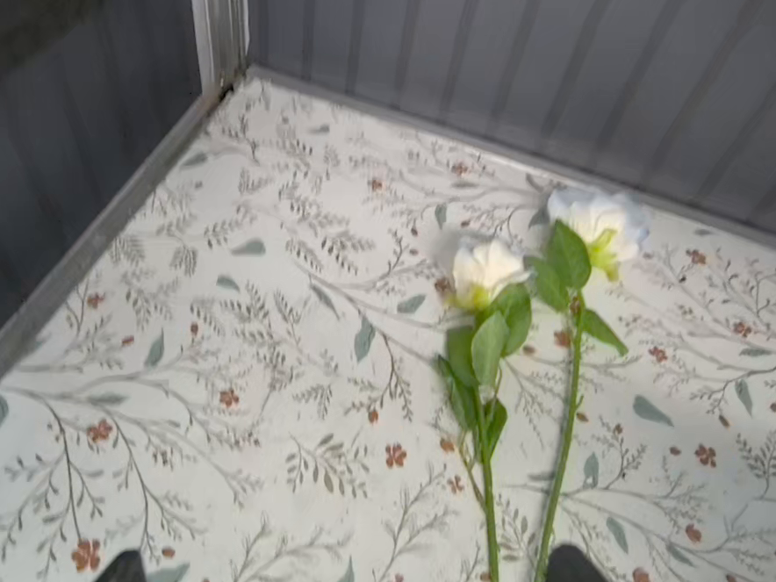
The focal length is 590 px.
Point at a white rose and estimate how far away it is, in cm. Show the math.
Position in the image: (610, 223)
Edges: (561, 188), (637, 255)
Size in the image = sqrt((637 - 561)^2 + (255 - 188)^2) = 101 px
Physical size ≈ 8.5 cm
Depth = focal length * physical size / size in the image = 590 * 8.5 / 101 = 49.7 cm
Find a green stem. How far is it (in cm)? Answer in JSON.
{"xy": [551, 508], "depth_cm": 39.9}
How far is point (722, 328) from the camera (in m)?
0.517
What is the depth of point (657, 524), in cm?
40.9
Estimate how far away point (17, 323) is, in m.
0.493
